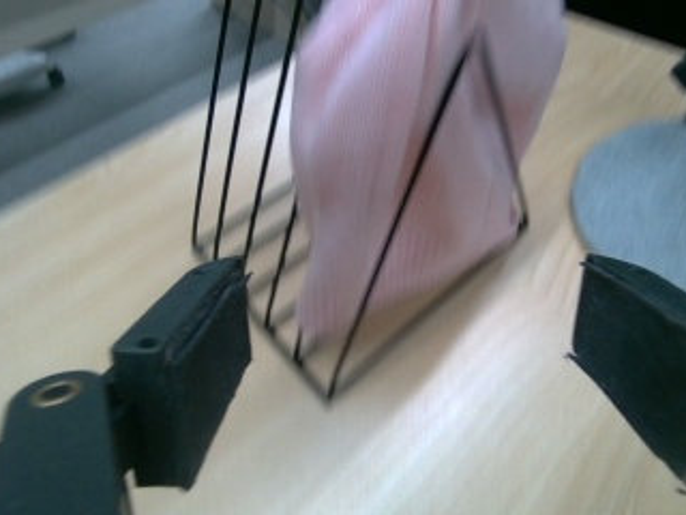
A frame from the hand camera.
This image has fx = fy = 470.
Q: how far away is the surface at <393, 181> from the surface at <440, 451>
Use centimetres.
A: Around 15.2 cm
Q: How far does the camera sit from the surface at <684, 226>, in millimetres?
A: Around 320 mm
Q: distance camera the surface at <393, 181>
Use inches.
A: Around 7.3 in
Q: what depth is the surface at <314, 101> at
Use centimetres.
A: Around 17.9 cm
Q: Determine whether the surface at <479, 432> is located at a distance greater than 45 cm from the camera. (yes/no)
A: No
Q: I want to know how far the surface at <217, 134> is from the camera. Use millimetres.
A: Around 433 mm
